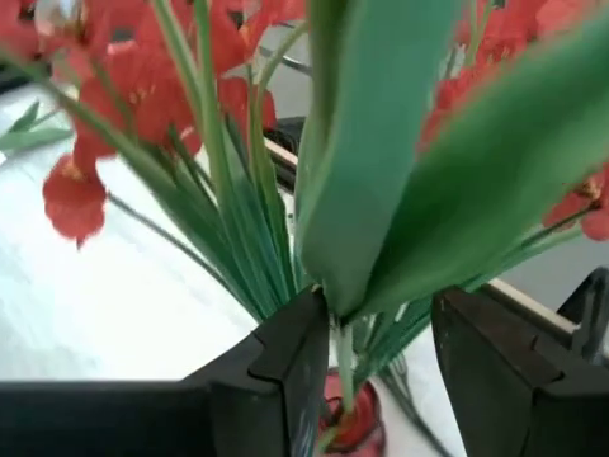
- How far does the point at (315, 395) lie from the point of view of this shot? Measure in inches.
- about 3.3 in
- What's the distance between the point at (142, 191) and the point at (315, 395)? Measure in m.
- about 0.427 m
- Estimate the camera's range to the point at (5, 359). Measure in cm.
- about 34.6 cm
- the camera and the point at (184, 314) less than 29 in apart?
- yes
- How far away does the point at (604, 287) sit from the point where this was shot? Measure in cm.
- about 30.9 cm
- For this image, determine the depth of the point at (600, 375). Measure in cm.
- about 5.6 cm
